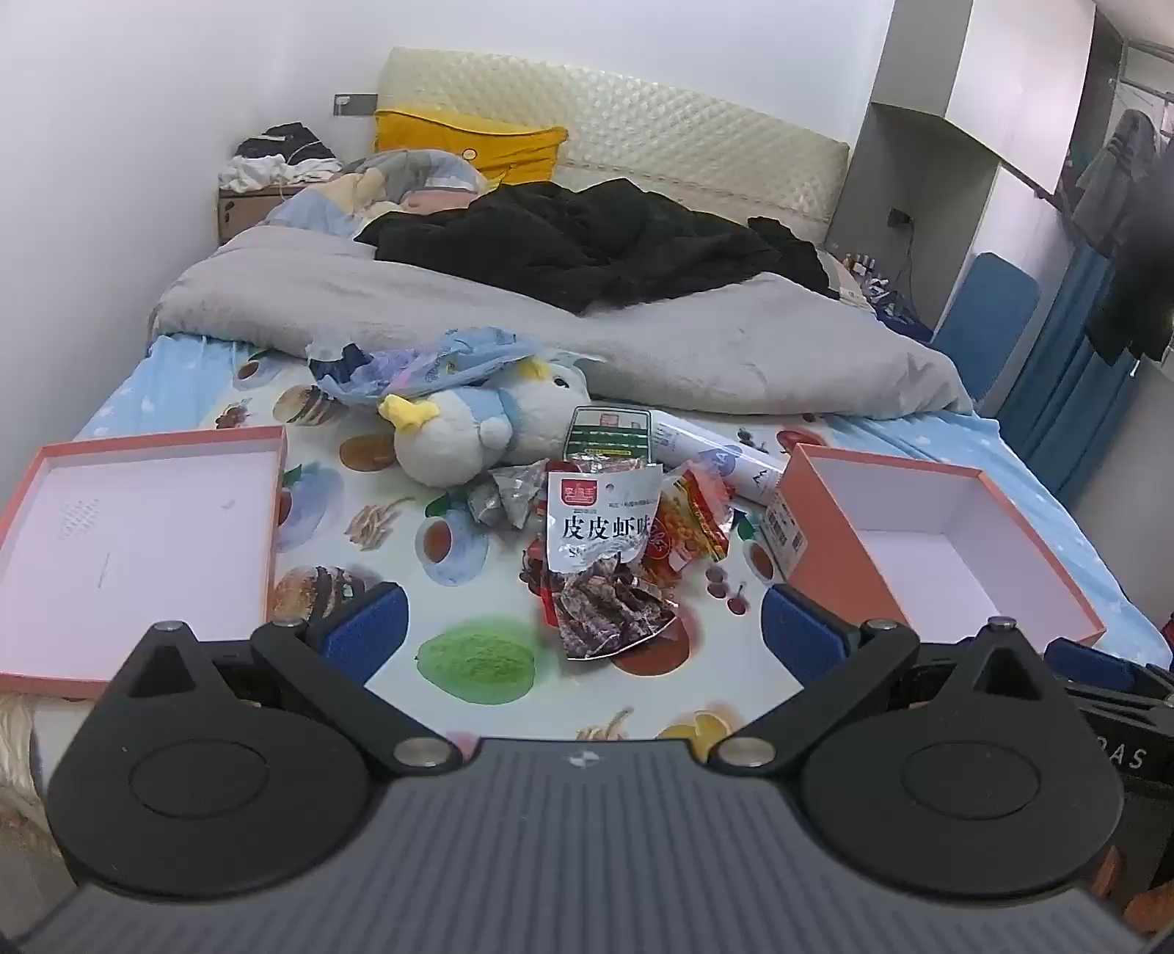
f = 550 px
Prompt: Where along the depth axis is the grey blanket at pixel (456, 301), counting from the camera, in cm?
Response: 76.8 centimetres

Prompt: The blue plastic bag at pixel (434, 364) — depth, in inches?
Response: 21.8 inches

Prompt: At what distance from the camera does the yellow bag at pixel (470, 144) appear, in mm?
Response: 1584 millimetres

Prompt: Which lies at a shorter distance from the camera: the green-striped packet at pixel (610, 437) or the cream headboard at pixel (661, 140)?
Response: the green-striped packet

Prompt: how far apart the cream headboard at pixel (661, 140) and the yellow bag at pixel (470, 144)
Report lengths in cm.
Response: 69.2 centimetres

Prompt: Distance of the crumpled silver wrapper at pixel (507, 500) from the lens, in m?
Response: 0.515 metres

